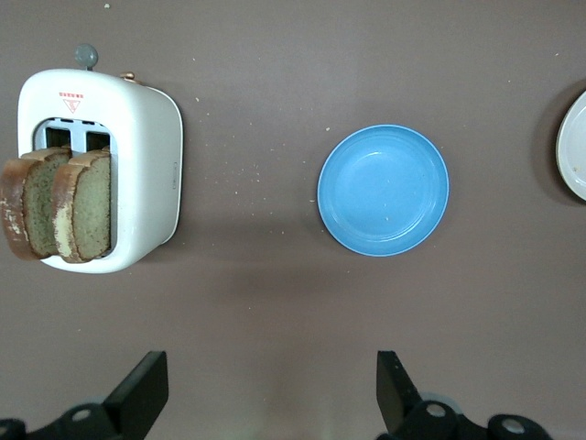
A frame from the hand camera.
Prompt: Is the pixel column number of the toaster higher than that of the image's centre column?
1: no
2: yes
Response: 1

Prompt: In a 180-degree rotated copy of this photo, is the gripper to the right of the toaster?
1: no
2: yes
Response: 1

